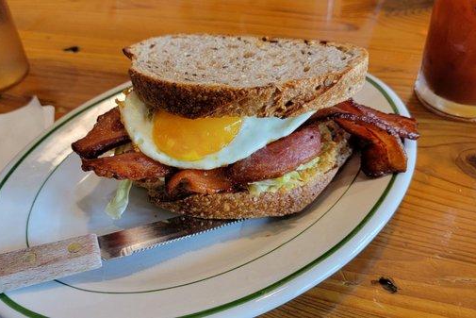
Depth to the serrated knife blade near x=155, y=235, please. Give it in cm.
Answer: 36.6 centimeters.
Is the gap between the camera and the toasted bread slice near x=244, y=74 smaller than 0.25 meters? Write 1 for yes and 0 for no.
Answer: 0
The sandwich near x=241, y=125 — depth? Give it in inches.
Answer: 14.8 inches.
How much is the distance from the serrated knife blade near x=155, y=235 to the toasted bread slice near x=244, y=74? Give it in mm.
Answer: 103 millimeters.
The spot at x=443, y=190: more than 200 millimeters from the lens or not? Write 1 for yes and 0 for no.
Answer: 1
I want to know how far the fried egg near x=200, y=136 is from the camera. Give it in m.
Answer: 0.375 meters.
